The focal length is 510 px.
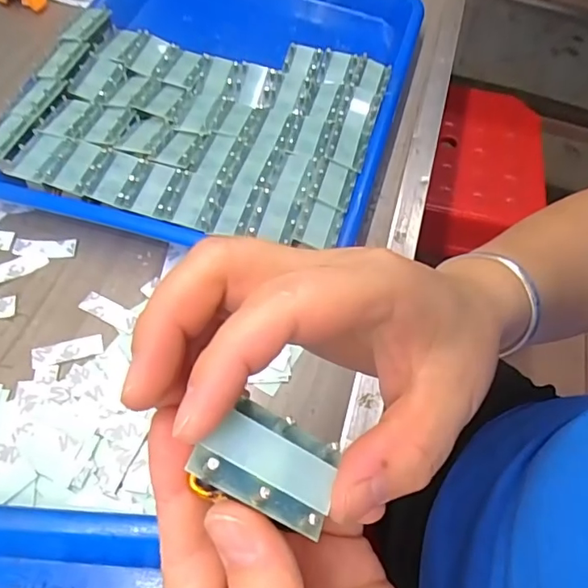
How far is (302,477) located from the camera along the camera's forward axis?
133mm

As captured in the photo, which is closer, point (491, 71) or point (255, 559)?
point (255, 559)

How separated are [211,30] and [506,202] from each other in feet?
1.576

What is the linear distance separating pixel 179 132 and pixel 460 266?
21.4cm

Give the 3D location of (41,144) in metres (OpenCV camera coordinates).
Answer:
(-0.158, -0.093, 0.326)

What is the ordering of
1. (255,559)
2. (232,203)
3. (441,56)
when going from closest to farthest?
(255,559), (232,203), (441,56)

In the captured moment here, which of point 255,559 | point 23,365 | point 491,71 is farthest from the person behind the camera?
point 491,71

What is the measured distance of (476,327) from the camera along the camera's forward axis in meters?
0.170

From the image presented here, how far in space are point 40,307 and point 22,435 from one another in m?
0.081

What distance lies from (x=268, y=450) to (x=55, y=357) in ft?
0.655

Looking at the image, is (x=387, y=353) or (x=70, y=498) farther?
(x=70, y=498)

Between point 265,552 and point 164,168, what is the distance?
257 mm

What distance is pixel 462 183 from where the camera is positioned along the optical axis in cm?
74.8

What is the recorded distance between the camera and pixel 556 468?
280 millimetres

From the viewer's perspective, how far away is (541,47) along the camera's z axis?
1.044m

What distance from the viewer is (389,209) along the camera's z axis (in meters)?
0.367

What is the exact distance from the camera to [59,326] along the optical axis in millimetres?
298

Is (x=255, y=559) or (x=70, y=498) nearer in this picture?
(x=255, y=559)

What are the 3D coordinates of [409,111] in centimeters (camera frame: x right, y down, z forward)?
(9.2, -14.5, 42.1)

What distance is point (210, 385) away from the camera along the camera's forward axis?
4.88 inches

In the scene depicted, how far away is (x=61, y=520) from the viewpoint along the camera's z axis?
0.714 feet

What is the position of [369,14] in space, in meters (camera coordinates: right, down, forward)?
(0.067, -0.249, 0.476)
